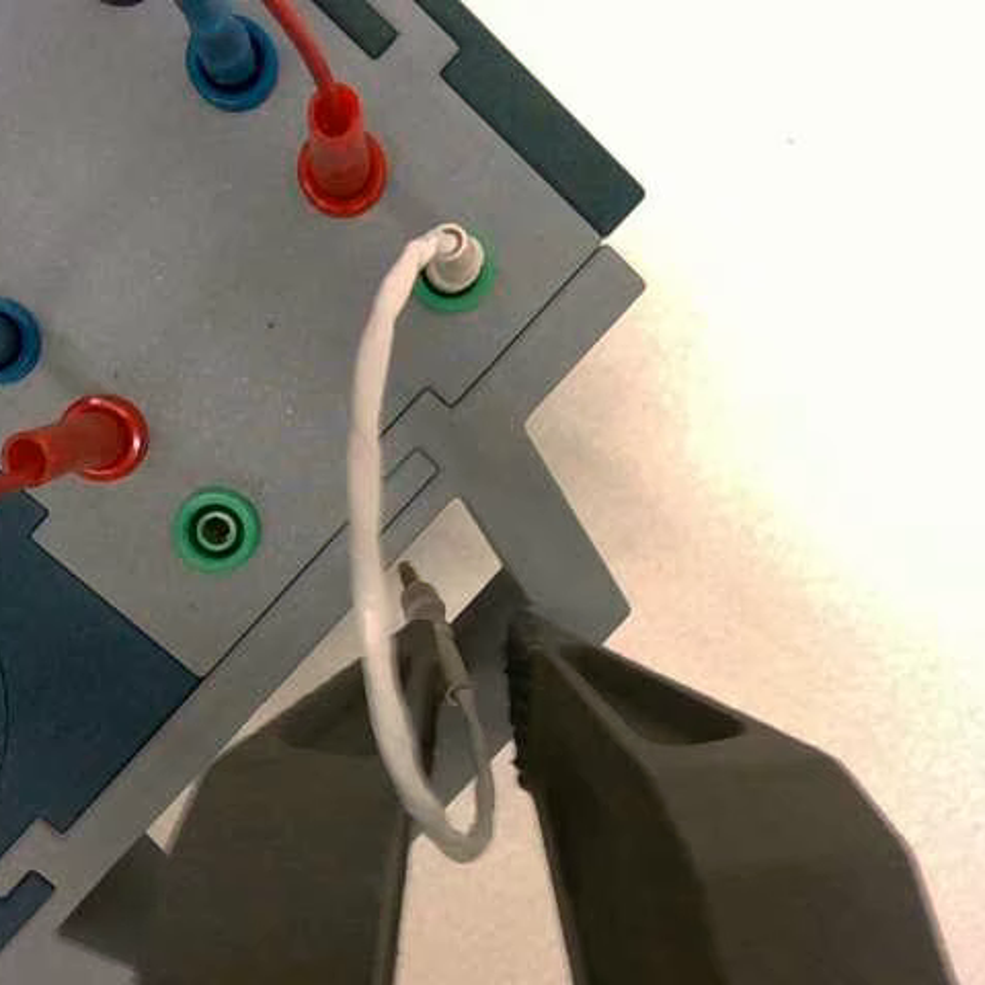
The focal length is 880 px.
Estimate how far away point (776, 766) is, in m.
0.082
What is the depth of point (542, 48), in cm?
21.8
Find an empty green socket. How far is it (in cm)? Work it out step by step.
Location: (216, 532)
Edge pixels: (175, 529), (259, 529)
Apparent size = 259 − 175 = 84 px
Actual size ≈ 1.4 cm
Distance = focal length × actual size / apparent size = 880 × 1.4 / 84 = 14.7 cm
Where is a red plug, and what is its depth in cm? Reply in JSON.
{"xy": [83, 440], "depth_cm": 12.2}
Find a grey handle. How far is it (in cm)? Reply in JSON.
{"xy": [600, 589], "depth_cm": 15.0}
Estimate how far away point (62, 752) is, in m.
0.148
